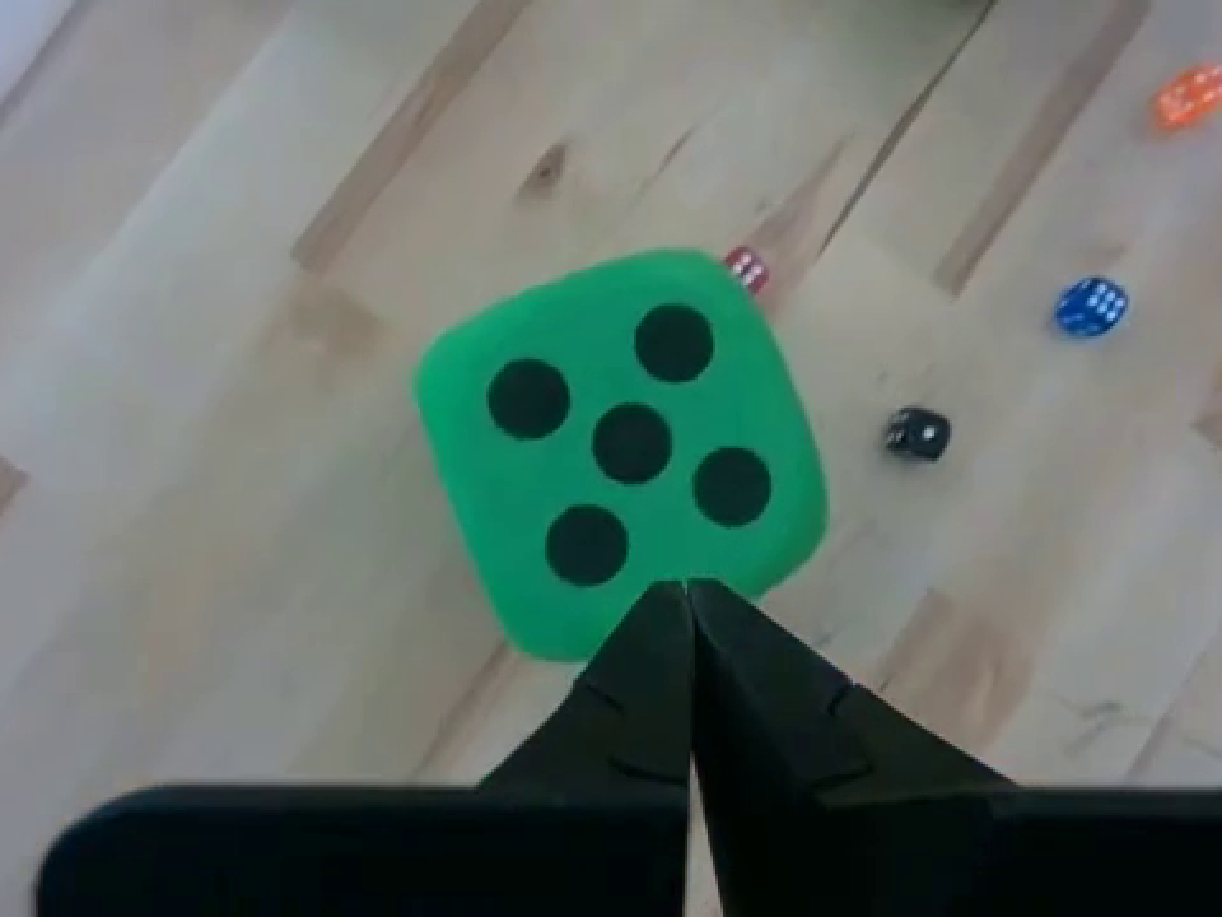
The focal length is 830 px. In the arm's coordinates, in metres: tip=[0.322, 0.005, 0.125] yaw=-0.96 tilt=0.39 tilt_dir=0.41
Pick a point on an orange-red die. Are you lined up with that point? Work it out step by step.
Orange-red die: pixel (1192, 98)
Going straight down, the gripper lands at: (639, 569)
Offset right in the image: about 0.187 m
Offset up in the image: about 0.143 m
Image right, in the arm's axes = (cos(yaw), sin(yaw)) = (cos(-0.96), sin(-0.96)) = (0.574, -0.819)
Image up, in the arm's axes = (-sin(yaw), cos(yaw)) = (0.819, 0.574)
Move = offset right * image right + offset up * image up = 0.187 * (0.574, -0.819) + 0.143 * (0.819, 0.574) = (0.224, -0.071) m
Goal = tip + move = (0.322, 0.005) + (0.224, -0.071) = (0.546, -0.066) m
Distance to move = sqrt(0.224^2 + (-0.071)^2) = 0.235 m
Lined up (within 0.02 m)? 0.235 >= 0.02, so no
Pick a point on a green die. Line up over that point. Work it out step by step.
Green die: pixel (609, 398)
Going straight down, the gripper lands at: (639, 569)
Offset right in the image: about -0.006 m
Offset up in the image: about 0.036 m
Image right, in the arm's axes = (cos(yaw), sin(yaw)) = (cos(-0.96), sin(-0.96)) = (0.574, -0.819)
Image up, in the arm's axes = (-sin(yaw), cos(yaw)) = (0.819, 0.574)
Move = offset right * image right + offset up * image up = -0.006 * (0.574, -0.819) + 0.036 * (0.819, 0.574) = (0.026, 0.026) m
Goal = tip + move = (0.322, 0.005) + (0.026, 0.026) = (0.348, 0.031) m
Distance to move = sqrt(0.026^2 + 0.026^2) = 0.037 m
Lined up before the move (within 0.02 m)? 0.037 >= 0.02, so no
